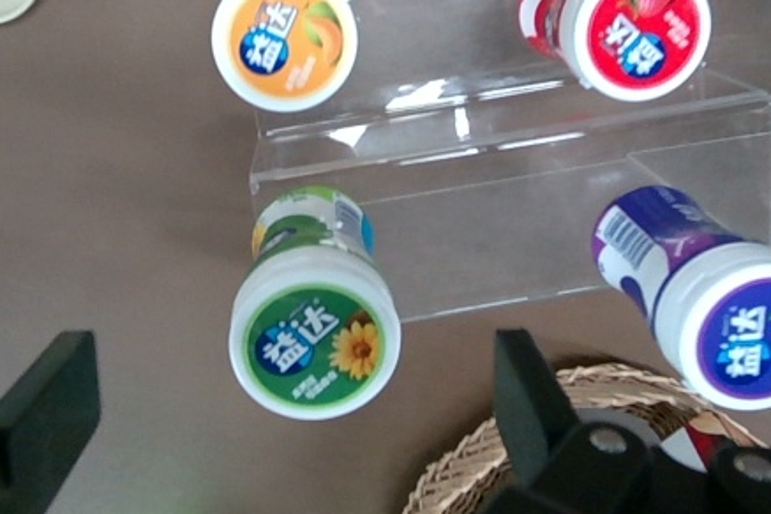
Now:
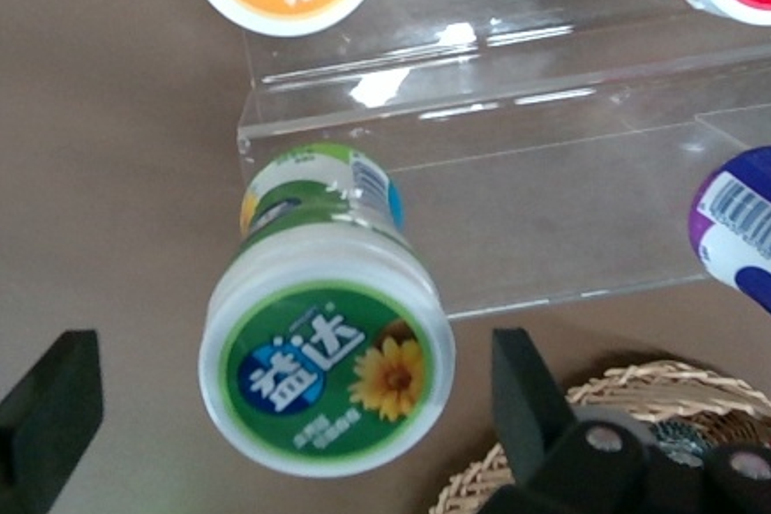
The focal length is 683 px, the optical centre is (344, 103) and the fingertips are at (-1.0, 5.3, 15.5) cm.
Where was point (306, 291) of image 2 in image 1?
[300, 290]
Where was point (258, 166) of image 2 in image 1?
[265, 203]
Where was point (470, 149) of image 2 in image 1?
[423, 187]
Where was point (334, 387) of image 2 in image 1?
[319, 356]
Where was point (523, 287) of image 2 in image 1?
[467, 294]
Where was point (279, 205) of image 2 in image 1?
[282, 233]
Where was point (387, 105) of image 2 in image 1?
[361, 156]
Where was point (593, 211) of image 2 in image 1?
[520, 235]
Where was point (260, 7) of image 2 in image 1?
[267, 92]
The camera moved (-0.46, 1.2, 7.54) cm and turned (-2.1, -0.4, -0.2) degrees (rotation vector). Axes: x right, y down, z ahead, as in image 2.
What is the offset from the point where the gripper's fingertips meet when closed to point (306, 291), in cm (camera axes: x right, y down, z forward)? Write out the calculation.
In image 1: (300, 290)
Lens distortion: small
Without the rotation = (300, 290) rotated by (2.1, 0.4, 0.2) degrees = (305, 263)
Parallax in y = 263 − 291 = -28 px
Pixels from centre = 263 − 103 = 160 px
Depth = (focal length × move down − pixels from centre × move ahead) ÷ parallax = (683 × 1.2 − 160 × 7.54) ÷ (-28) = (819.6 − 1206.4) ÷ (-28) = -386.8 ÷ (-28) = 13.8 cm
Right of the camera = (x − centre x) × depth ÷ focal length = (306 − 344) × 13.8 ÷ 683 = -0.8 cm
Down from the camera = (y − centre y) × depth ÷ focal length = (291 − 103) × 13.8 ÷ 683 = 3.8 cm
Offset = (right, down, depth) − fingertips = (-0.8, 3.8, 13.8) − (-1.0, 5.3, 15.5) = (0.2, -1.5, -1.7) cm
If I closed now, would that point be between the fingertips? maybe
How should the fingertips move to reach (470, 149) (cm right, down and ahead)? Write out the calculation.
In image 1: (423, 187)
Lens distortion: small
Without the rotation = (423, 187) rotated by (2.1, 0.4, 0.2) degrees = (427, 162)
Parallax in x = 427 − 470 = -43 px
Pixels from centre = 427 − 344 = 83 px
Depth = (focal length × move right − pixels from centre × move ahead) ÷ parallax = (683 × (-0.46) − 83 × 7.54) ÷ (-43) = (-314.18 − 625.82) ÷ (-43) = -940 ÷ (-43) = 21.9 cm
Right of the camera = (x − centre x) × depth ÷ focal length = (470 − 344) × 21.9 ÷ 683 = 4.0 cm
Down from the camera = (y − centre y) × depth ÷ focal length = (149 − 103) × 21.9 ÷ 683 = 1.5 cm
Offset = (right, down, depth) − fingertips = (4.0, 1.5, 21.9) − (-1.0, 5.3, 15.5) = (5.0, -3.8, 6.4) cm
If I closed now, would that point be between the fingertips? no
